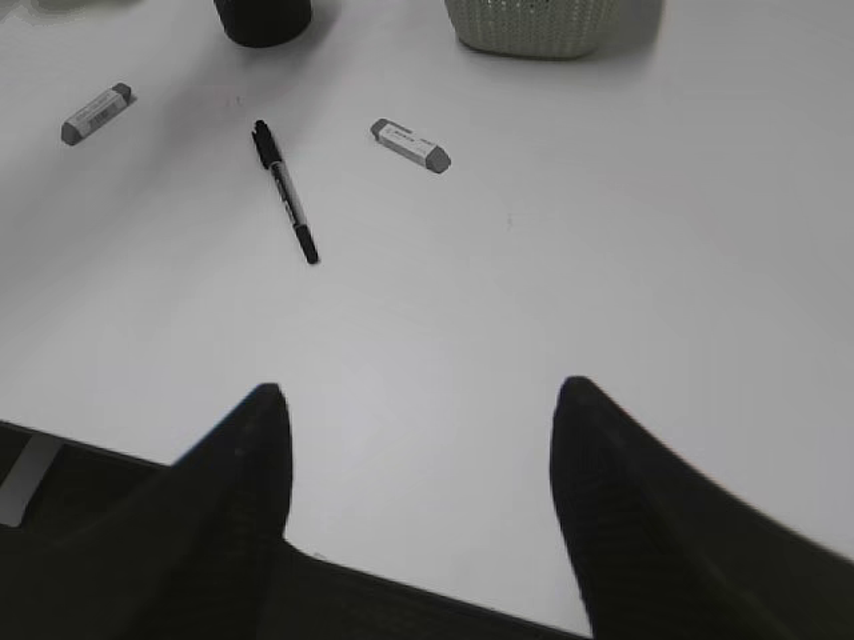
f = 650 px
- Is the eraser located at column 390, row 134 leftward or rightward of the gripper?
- Left.
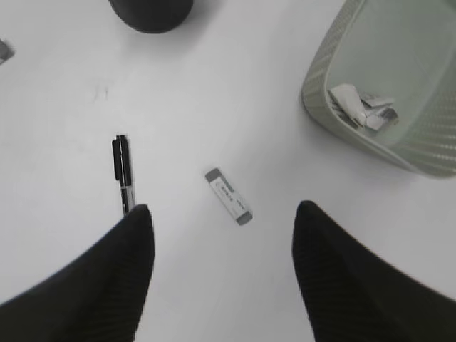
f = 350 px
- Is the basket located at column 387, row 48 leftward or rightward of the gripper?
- Right.
